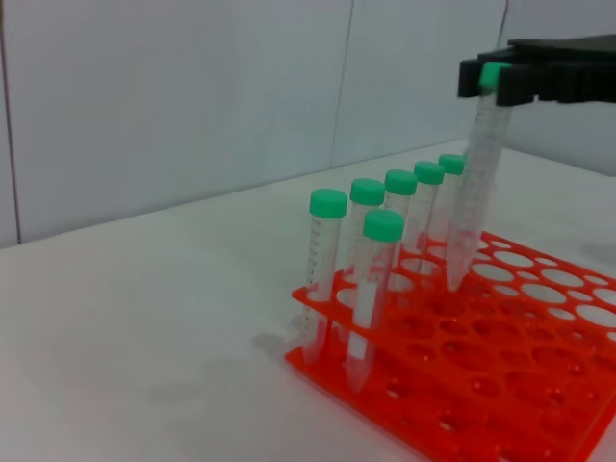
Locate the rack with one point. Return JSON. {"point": [491, 355]}
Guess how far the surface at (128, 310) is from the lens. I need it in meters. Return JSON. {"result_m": 0.410}
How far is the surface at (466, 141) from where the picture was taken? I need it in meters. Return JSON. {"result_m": 0.969}
